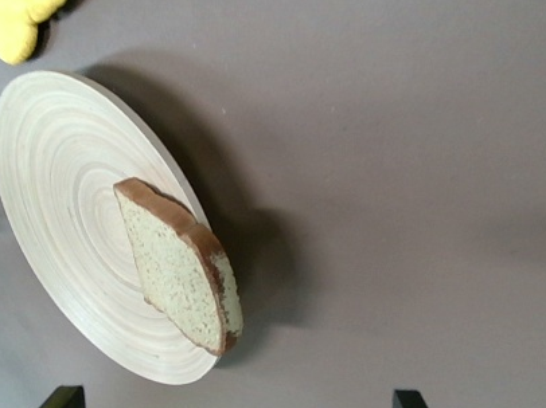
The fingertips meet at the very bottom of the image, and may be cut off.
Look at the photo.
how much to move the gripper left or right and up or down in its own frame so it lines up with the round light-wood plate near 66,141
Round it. Move 0.17m left and 0.09m up.
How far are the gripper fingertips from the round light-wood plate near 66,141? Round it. The round light-wood plate near 66,141 is 0.35m away.
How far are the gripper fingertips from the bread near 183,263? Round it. The bread near 183,263 is 0.19m away.
